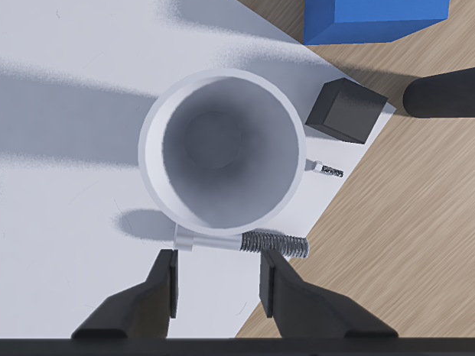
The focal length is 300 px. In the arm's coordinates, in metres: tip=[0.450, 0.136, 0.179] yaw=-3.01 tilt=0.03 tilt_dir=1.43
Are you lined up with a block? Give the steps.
Block: pixel (370, 14)
Going straight down, the gripper lands at: (211, 208)
Gap right in the picture ≈ 0.082 m
Gap up in the picture ≈ 0.123 m
Picture right, in the arm's axes = (cos(yaw), sin(yaw)) = (cos(-3.01), sin(-3.01)) = (-0.991, -0.131)
Picture up, in the arm's axes = (-sin(yaw), cos(yaw)) = (0.131, -0.991)
Move = gap right × picture right + gap up × picture up = 0.082 × (-0.991, -0.131) + 0.123 × (0.131, -0.991) = (-0.065, -0.133) m
Goal = tip + move = (0.450, 0.136) + (-0.065, -0.133) = (0.385, 0.003) m
Length of the move = √((-0.065)² + (-0.133)²) = 0.148 m
Lined up (within 0.02 m)? 0.148 ≥ 0.02, so no
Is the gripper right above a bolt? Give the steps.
Bolt: pixel (242, 242)
Going straight down, the gripper lands at: (211, 208)
Gap right in the picture ≈ 0.022 m
Gap up in the picture ≈ -0.020 m
Picture right, in the arm's axes = (cos(yaw), sin(yaw)) = (cos(-3.01), sin(-3.01)) = (-0.991, -0.131)
Picture up, in the arm's axes = (-sin(yaw), cos(yaw)) = (0.131, -0.991)
Move = gap right × picture right + gap up × picture up = 0.022 × (-0.991, -0.131) + (-0.020) × (0.131, -0.991) = (-0.024, 0.017) m
Goal = tip + move = (0.450, 0.136) + (-0.024, 0.017) = (0.426, 0.153) m
Length of the move = √((-0.024)² + 0.017²) = 0.029 m
Lined up (within 0.02 m)? 0.029 ≥ 0.02, so no
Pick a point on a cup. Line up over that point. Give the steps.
Cup: pixel (222, 151)
Going straight down, the gripper lands at: (211, 208)
Gap right in the picture ≈ 0.008 m
Gap up in the picture ≈ 0.043 m
Picture right, in the arm's axes = (cos(yaw), sin(yaw)) = (cos(-3.01), sin(-3.01)) = (-0.991, -0.131)
Picture up, in the arm's axes = (-sin(yaw), cos(yaw)) = (0.131, -0.991)
Move = gap right × picture right + gap up × picture up = 0.008 × (-0.991, -0.131) + 0.043 × (0.131, -0.991) = (-0.002, -0.044) m
Goal = tip + move = (0.450, 0.136) + (-0.002, -0.044) = (0.448, 0.092) m
Length of the move = √((-0.002)² + (-0.044)²) = 0.044 m
Lined up before moving (within 0.02 m)? 0.044 ≥ 0.02, so no
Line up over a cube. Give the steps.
Cube: pixel (346, 111)
Going straight down, the gripper lands at: (211, 208)
Gap right in the picture ≈ 0.082 m
Gap up in the picture ≈ 0.073 m
Picture right, in the arm's axes = (cos(yaw), sin(yaw)) = (cos(-3.01), sin(-3.01)) = (-0.991, -0.131)
Picture up, in the arm's axes = (-sin(yaw), cos(yaw)) = (0.131, -0.991)
Move = gap right × picture right + gap up × picture up = 0.082 × (-0.991, -0.131) + 0.073 × (0.131, -0.991) = (-0.072, -0.083) m
Goal = tip + move = (0.450, 0.136) + (-0.072, -0.083) = (0.378, 0.053) m
Length of the move = √((-0.072)² + (-0.083)²) = 0.110 m
Lined up before moving (within 0.02 m)? 0.110 ≥ 0.02, so no
